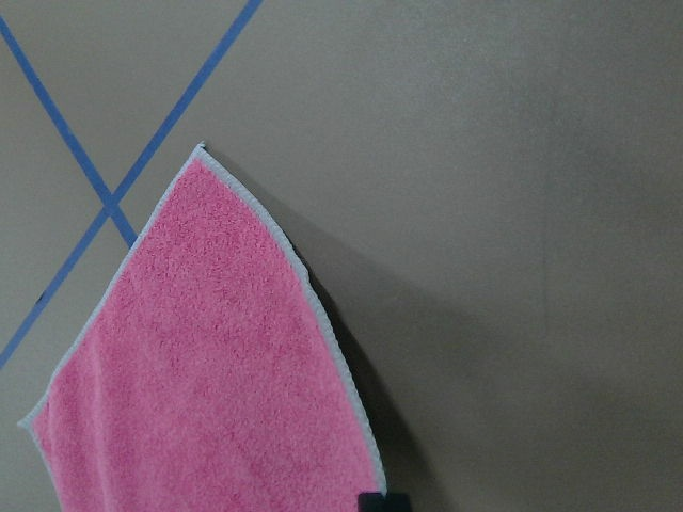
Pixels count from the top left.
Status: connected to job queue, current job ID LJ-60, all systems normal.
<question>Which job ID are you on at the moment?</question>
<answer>Job LJ-60.</answer>
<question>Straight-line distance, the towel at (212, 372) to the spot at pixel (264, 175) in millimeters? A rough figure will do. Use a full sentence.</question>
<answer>Going straight from the towel at (212, 372) to the spot at pixel (264, 175) covers 113 mm.</answer>
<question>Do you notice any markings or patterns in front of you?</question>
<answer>Yes, there are straight blue lines that cross in an X shape.</answer>
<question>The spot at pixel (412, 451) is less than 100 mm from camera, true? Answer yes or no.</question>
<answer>no</answer>
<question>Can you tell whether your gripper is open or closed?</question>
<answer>Not clearly, only dark tips show.</answer>
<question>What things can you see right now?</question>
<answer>I can see a pink cloth with a pale edge, a grey surface with blue lines on it, and small dark tips at the bottom of my view.</answer>
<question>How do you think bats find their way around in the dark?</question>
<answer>Many bats make high-pitched sounds and listen for the echoes to find their way.</answer>
